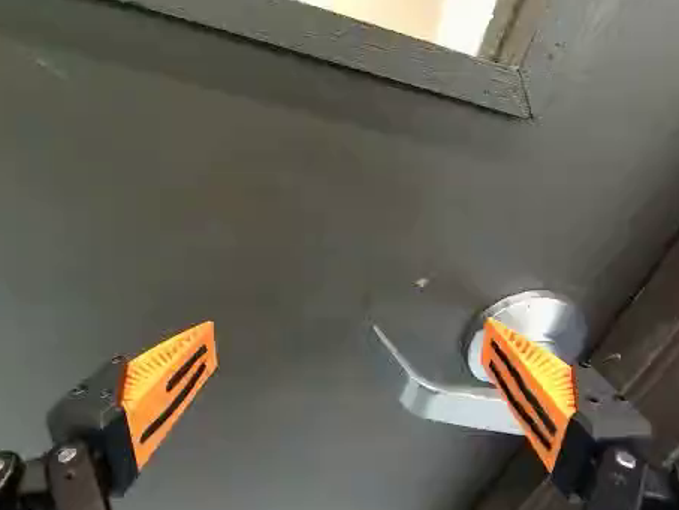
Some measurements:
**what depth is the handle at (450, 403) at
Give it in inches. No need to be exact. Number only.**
8

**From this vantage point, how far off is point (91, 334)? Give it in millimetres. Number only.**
243

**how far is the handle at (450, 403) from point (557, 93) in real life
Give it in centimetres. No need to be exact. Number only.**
18

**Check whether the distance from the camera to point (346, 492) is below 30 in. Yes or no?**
Yes

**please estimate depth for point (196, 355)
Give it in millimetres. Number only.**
167

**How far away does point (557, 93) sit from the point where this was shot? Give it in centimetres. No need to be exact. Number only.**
19

